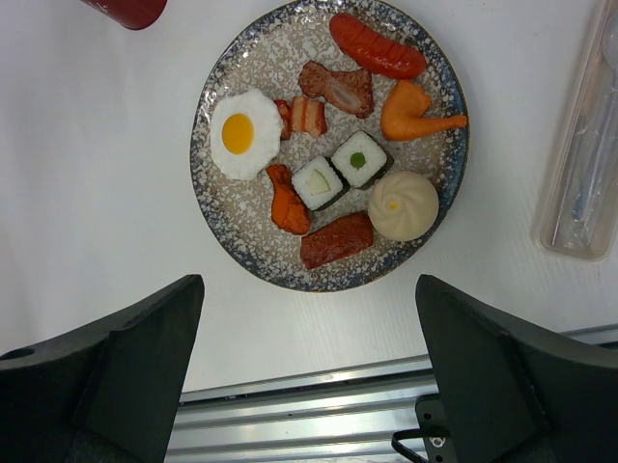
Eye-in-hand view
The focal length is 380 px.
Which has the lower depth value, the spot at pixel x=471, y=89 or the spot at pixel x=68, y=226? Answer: The spot at pixel x=471, y=89
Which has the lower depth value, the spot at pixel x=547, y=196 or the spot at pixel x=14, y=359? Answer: The spot at pixel x=14, y=359
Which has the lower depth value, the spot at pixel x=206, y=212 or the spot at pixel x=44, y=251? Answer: The spot at pixel x=206, y=212
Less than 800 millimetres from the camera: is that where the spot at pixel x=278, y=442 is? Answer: Yes
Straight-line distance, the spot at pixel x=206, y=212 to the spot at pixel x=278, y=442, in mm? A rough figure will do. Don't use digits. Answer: Two hundred sixty millimetres
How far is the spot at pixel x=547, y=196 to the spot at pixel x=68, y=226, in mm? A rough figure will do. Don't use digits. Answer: Five hundred forty-nine millimetres
